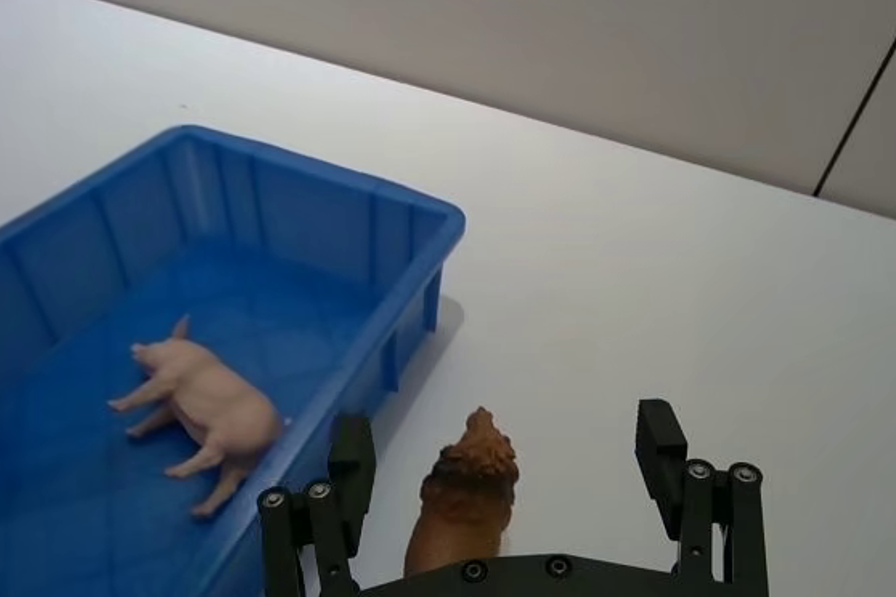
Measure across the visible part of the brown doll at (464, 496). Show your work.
Actual size ≈ 3.4 cm
Opposite edges: (421, 486), (513, 508)
Size in the image = √((513 - 421)² + (508 - 486)²) = 95 px
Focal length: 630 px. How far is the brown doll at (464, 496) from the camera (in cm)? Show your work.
Depth = focal length · actual size / size in the image = 630 · 3.4 / 95 = 22.5 cm
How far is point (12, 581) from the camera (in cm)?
23.4
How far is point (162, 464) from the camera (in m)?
0.273
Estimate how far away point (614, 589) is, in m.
0.107
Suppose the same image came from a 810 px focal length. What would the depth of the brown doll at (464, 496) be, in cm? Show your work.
Depth = focal length · actual size / size in the image = 810 · 3.4 / 95 = 29.0 cm
